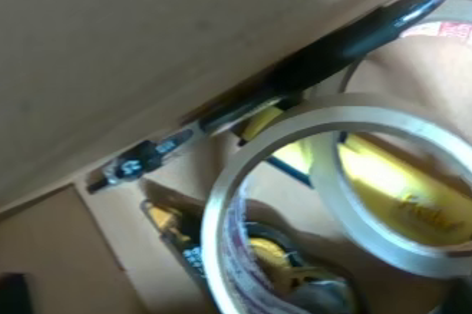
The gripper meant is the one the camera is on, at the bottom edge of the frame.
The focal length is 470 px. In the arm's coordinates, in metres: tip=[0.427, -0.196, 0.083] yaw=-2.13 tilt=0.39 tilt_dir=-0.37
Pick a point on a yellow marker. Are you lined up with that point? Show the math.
Yellow marker: pixel (421, 207)
Going straight down, the gripper lands at: (242, 224)
Gap right in the picture ≈ 0.062 m
Gap up in the picture ≈ 0.005 m
Picture right, in the arm's axes = (cos(yaw), sin(yaw)) = (cos(-2.13), sin(-2.13)) = (-0.531, -0.848)
Picture up, in the arm's axes = (-sin(yaw), cos(yaw)) = (0.848, -0.531)
Move = gap right * picture right + gap up * picture up = 0.062 * (-0.531, -0.848) + 0.005 * (0.848, -0.531) = (-0.029, -0.055) m
Goal = tip + move = (0.427, -0.196) + (-0.029, -0.055) = (0.398, -0.251) m
Length of the move = sqrt((-0.029)^2 + (-0.055)^2) = 0.062 m
Lined up (within 0.02 m)? 0.062 >= 0.02, so no
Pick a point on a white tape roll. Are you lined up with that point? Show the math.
White tape roll: pixel (468, 20)
Going straight down, the gripper lands at: (242, 224)
Gap right in the picture ≈ 0.074 m
Gap up in the picture ≈ 0.069 m
Picture right, in the arm's axes = (cos(yaw), sin(yaw)) = (cos(-2.13), sin(-2.13)) = (-0.531, -0.848)
Picture up, in the arm's axes = (-sin(yaw), cos(yaw)) = (0.848, -0.531)
Move = gap right * picture right + gap up * picture up = 0.074 * (-0.531, -0.848) + 0.069 * (0.848, -0.531) = (0.019, -0.099) m
Goal = tip + move = (0.427, -0.196) + (0.019, -0.099) = (0.446, -0.295) m
Length of the move = sqrt(0.019^2 + (-0.099)^2) = 0.101 m
Lined up (within 0.02 m)? 0.101 >= 0.02, so no
